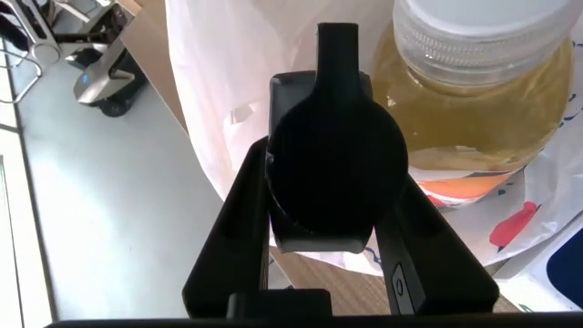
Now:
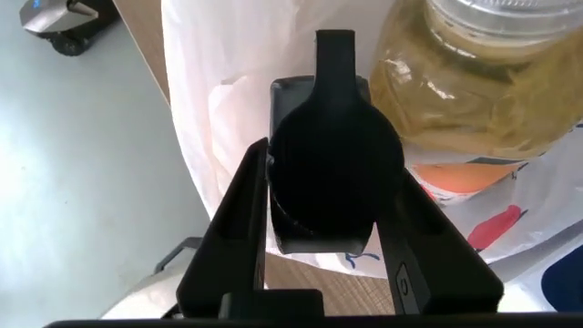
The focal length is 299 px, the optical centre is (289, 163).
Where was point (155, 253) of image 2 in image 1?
hidden
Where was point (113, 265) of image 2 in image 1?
[178, 301]
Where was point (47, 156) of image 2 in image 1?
[109, 208]
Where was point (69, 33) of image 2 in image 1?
[113, 97]
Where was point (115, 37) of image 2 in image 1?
[149, 94]
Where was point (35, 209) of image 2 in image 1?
[106, 257]
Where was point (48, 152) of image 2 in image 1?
[110, 205]
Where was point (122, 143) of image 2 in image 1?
[170, 186]
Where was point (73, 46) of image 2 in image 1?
[117, 108]
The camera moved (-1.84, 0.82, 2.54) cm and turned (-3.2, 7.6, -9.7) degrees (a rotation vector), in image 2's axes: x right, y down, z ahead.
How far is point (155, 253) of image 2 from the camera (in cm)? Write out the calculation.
In image 1: hidden, so can't triangulate
Depth ≈ 107.8 cm
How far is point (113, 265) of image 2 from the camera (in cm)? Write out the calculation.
In image 1: (178, 301)
Lens distortion: small
Corrected for the turn = (178, 301) rotated by (3.2, -7.6, 9.7) degrees = (112, 265)
Parallax in x = 112 - 113 = -1 px, too small to triangulate
Depth ≈ 109.6 cm
